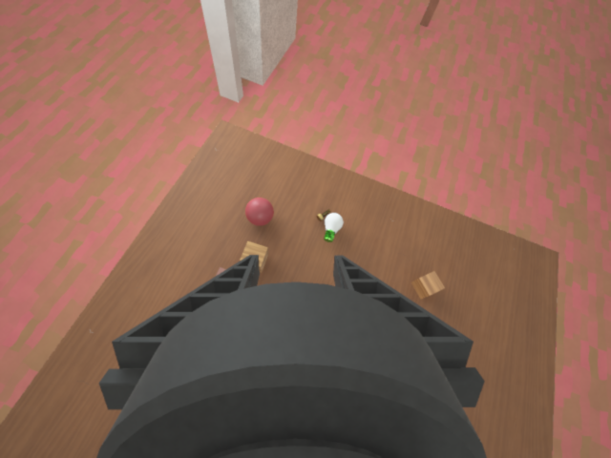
Question: hand lined up w/ the ball at x=259, y=211 to within 5 centimeters? Reply YES or NO.
Answer: NO.

Question: Going 40 centimeters along the direction the fingers point: short of the bulb at x=332, y=226 still? Reply YES or NO.
Answer: NO.

Question: For a student exercise: find the displacement, in the gripper frame, from the fingertips to the block at x=428, y=284. A rough figure will do.
Answer: 17 centimeters right; 14 centimeters down; 19 centimeters forward.

Question: Which way is the bulb at x=332, y=226 from the fingertips, left or right, and how far? A rough figure will do.
Answer: 5 centimeters right.

Question: Where is the bolt at x=323, y=215 left-right relative to the gripper fingers, and how far? A rough figure will do.
Answer: 4 centimeters right.

